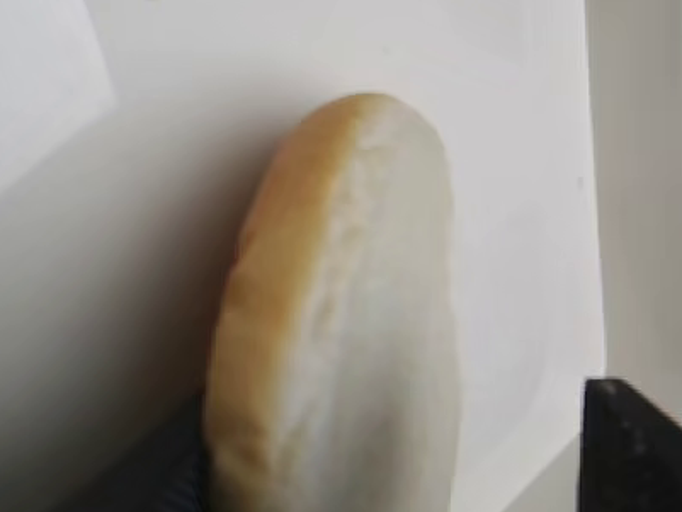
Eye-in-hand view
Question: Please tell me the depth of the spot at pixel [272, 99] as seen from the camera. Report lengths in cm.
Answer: about 14.6 centimeters

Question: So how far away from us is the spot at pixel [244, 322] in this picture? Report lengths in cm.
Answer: about 10.3 centimeters

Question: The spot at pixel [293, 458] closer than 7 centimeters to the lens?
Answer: no

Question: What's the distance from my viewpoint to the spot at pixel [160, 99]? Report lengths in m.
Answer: about 0.131 meters

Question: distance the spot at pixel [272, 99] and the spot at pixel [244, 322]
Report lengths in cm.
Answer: about 5.6 centimeters

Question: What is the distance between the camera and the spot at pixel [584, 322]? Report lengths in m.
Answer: about 0.239 meters

